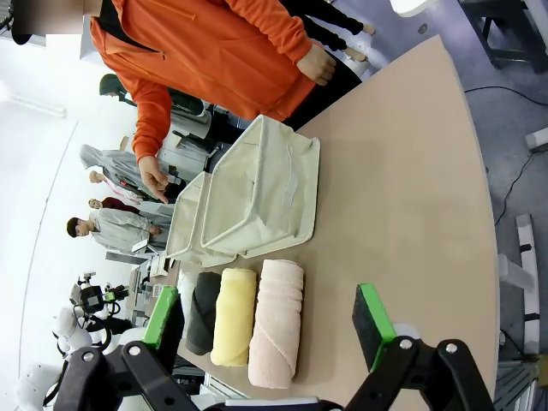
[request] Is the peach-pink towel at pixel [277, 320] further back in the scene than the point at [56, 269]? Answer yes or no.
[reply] No
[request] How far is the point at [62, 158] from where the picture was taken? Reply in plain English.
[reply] In this image, the depth of the point at [62, 158] is roughly 4.46 m.
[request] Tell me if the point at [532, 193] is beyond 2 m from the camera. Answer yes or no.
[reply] No
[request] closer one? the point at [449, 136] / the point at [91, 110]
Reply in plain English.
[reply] Out of the point at [449, 136] and the point at [91, 110], closest to the camera is the point at [449, 136].
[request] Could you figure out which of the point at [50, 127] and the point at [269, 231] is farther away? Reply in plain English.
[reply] Between the point at [50, 127] and the point at [269, 231], the greater distance from the camera belongs to the point at [50, 127].
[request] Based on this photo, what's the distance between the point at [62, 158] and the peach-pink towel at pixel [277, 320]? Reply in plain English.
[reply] The direct distance between the point at [62, 158] and the peach-pink towel at pixel [277, 320] works out to 5.53 m.
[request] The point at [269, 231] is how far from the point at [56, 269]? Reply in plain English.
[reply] Measured point to point, the point at [56, 269] and the point at [269, 231] are 4.98 m apart.
